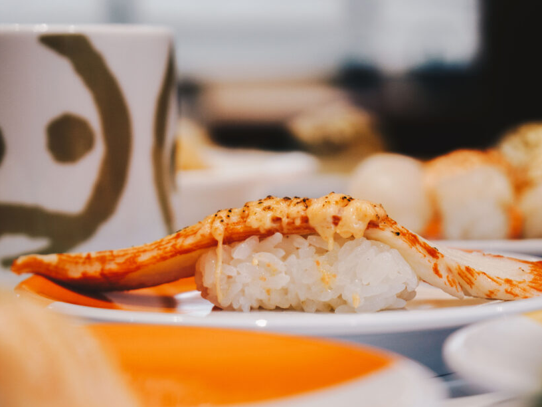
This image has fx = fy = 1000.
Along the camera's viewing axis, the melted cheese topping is 24.5 centimeters out.
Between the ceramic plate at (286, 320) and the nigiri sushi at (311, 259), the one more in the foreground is the ceramic plate.
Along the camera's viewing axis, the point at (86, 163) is 27.9 centimeters out.
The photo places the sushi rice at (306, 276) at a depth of 25.1 centimeters.
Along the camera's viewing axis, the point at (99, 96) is 28.1 centimeters out.
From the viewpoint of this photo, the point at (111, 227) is 28.7 centimeters away.
